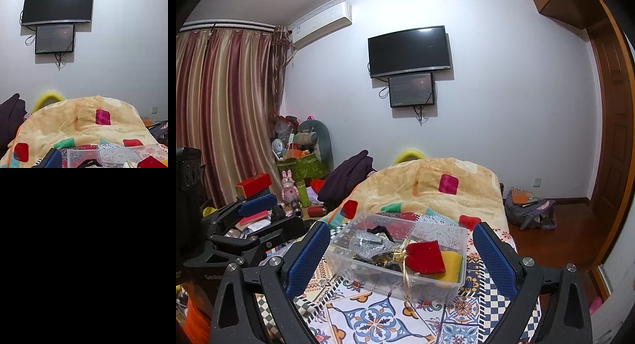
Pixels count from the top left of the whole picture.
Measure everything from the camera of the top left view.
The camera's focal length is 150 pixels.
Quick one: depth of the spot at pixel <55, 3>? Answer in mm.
1366 millimeters.
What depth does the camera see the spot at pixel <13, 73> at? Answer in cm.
150.6 centimeters.
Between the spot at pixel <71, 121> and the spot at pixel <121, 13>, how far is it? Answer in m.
1.346 meters.
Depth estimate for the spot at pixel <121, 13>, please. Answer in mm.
1530 millimeters.
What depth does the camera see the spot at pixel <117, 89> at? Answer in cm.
167.5 centimeters.
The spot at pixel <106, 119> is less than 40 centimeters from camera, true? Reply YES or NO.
NO.
